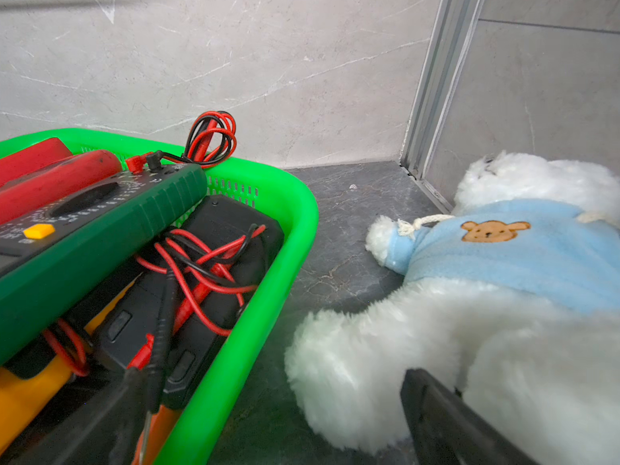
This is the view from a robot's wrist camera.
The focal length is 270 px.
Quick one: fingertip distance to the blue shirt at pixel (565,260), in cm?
Around 17.8 cm.
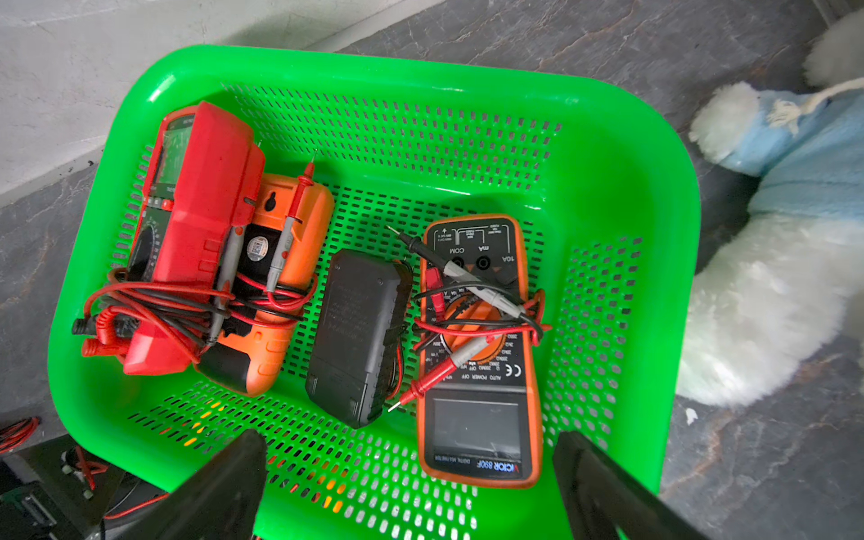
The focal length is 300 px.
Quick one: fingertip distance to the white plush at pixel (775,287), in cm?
Around 21.5 cm.
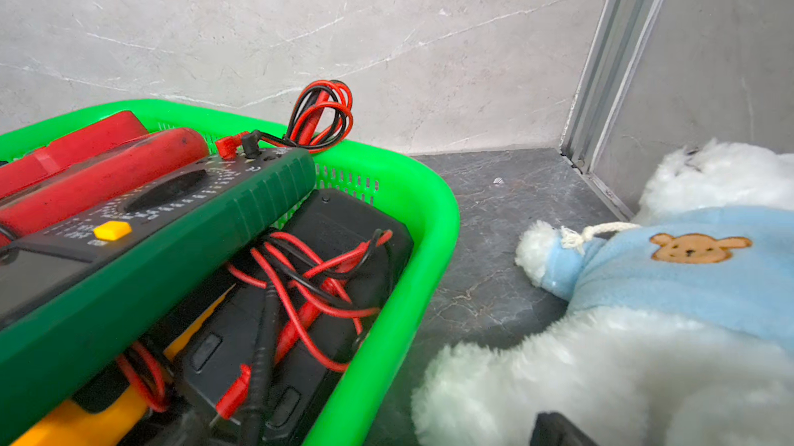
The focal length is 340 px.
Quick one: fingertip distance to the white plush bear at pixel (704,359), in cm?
Around 15.0 cm.
